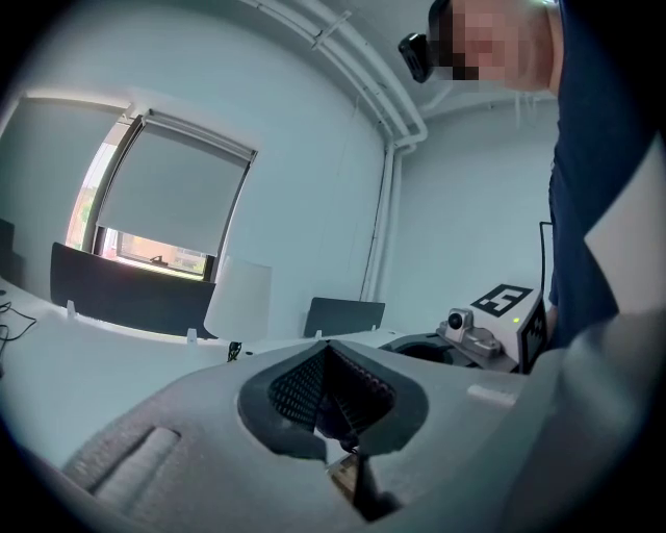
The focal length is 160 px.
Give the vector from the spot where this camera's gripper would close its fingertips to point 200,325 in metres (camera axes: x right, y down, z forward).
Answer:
(-0.536, 0.189, 0.385)

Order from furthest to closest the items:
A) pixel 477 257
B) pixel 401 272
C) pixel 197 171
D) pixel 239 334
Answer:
pixel 401 272
pixel 477 257
pixel 197 171
pixel 239 334

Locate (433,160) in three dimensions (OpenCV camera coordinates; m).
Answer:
(1.060, -1.096, 1.309)

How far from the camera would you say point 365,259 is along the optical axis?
4.323ft

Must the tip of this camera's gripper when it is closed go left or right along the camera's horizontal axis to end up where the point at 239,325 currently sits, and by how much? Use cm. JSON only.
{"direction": "left", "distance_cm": 21.2}

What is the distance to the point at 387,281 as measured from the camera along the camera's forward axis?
55.47 inches

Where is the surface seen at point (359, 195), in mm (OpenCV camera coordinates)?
(219, -567, 1208)

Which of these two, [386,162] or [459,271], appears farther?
[386,162]

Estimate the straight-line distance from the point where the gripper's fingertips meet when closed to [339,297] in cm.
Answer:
106.0

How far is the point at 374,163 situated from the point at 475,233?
1.09 m

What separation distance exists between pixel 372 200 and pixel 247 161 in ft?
3.35

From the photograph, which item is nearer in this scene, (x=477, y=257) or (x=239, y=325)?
(x=239, y=325)

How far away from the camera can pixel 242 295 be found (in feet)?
1.04

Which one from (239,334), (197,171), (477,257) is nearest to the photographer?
(239,334)

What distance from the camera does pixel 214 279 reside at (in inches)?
30.06

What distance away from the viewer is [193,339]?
18.37 inches

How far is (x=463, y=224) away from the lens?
3.538 feet

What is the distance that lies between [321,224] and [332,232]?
0.351ft

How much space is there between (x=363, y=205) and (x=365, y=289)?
71.0cm

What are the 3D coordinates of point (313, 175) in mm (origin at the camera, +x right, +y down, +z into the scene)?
(-120, -567, 914)

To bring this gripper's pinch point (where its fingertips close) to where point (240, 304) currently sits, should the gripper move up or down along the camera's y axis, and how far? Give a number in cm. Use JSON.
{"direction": "down", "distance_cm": 3.4}

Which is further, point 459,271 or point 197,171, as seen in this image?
point 459,271

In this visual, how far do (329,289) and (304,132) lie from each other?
3.512 ft

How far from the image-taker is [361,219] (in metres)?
1.24

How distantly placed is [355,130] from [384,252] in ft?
3.74

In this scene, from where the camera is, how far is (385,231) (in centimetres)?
139.7

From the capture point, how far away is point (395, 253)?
1.45m
